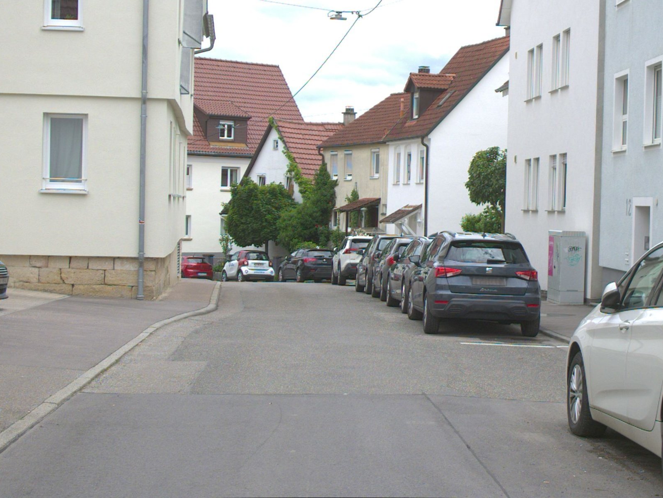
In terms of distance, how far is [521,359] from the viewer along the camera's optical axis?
17461mm

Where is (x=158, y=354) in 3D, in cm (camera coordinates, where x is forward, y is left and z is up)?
(1690, 205, -125)

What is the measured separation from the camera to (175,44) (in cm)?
2661

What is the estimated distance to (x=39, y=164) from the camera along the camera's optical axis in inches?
1046

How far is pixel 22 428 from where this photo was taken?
1046 centimetres

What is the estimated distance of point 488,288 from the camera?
20678 mm

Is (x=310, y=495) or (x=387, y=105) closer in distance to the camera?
(x=310, y=495)

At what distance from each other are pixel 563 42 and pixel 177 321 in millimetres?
15108

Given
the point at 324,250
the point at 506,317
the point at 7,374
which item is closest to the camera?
the point at 7,374

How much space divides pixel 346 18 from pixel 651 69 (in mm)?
14319

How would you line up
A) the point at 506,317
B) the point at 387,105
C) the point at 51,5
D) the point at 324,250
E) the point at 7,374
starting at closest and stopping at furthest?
1. the point at 7,374
2. the point at 506,317
3. the point at 51,5
4. the point at 324,250
5. the point at 387,105

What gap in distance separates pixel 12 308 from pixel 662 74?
1166 cm

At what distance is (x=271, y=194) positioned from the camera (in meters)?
71.0

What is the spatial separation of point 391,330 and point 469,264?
158cm

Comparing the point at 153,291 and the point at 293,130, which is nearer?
the point at 153,291

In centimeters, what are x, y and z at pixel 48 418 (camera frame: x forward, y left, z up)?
(1094, 218, -130)

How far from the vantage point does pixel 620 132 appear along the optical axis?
2758cm

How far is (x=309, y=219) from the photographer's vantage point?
68.1 m

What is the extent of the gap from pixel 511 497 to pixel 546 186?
27.6 metres

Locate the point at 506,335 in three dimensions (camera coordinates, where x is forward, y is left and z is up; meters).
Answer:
(21.42, -2.65, -1.30)

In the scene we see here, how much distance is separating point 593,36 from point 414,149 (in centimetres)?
3033

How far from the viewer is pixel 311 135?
74.6 meters

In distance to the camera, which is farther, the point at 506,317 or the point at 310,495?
the point at 506,317
